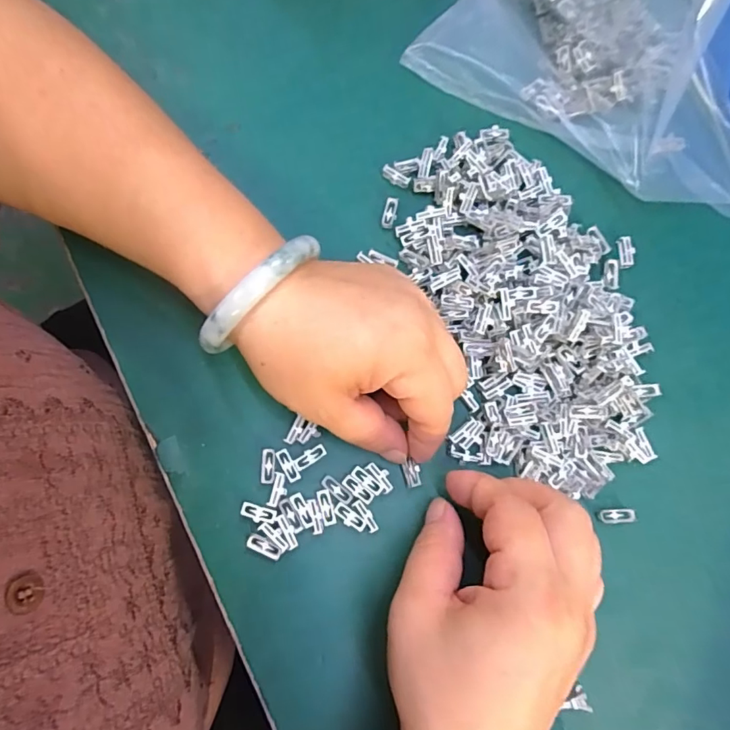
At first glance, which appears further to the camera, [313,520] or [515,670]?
[313,520]

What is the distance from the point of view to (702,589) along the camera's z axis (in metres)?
0.250

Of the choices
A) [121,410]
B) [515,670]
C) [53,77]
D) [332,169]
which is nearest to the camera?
[515,670]

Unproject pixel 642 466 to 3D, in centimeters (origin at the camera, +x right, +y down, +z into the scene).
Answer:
(13.6, 5.2, 26.1)

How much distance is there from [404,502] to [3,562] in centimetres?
16.6

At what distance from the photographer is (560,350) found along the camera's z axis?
10.15 inches

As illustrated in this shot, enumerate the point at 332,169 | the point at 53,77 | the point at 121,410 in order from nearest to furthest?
1. the point at 53,77
2. the point at 121,410
3. the point at 332,169

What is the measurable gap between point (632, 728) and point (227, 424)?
232 millimetres

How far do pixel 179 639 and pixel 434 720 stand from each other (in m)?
0.120

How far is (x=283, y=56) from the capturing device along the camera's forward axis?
29.1 cm

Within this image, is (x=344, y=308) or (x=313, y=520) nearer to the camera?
(x=344, y=308)

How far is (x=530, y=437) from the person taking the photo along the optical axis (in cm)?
25.1

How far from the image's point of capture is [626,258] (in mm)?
285

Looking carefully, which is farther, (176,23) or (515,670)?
(176,23)

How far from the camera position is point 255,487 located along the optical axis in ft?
0.759

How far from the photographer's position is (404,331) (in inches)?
7.40

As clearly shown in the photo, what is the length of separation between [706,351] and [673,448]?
5.5 cm

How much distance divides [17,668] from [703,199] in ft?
1.271

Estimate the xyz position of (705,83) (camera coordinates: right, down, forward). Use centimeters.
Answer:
(17.4, -14.5, 28.3)

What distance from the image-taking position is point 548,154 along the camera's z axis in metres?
0.299

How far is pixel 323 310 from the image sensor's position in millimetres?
189

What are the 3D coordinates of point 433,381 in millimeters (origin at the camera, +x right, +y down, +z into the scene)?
(26, 7, 199)

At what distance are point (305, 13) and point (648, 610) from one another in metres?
0.371
